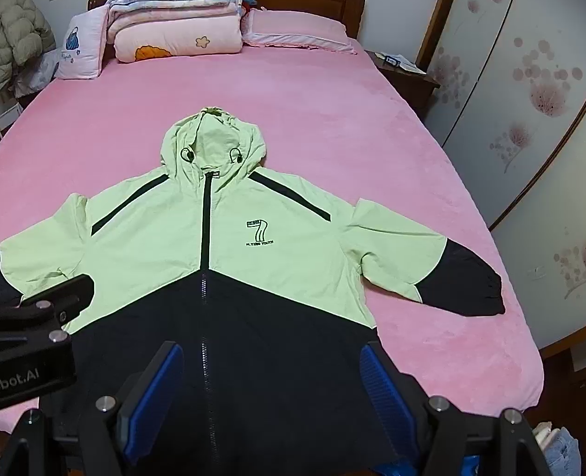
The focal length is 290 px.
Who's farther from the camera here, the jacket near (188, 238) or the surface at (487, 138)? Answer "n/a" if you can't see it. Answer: the surface at (487, 138)
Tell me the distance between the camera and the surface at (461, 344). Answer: about 437 millimetres
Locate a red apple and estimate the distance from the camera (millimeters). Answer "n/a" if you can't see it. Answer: n/a
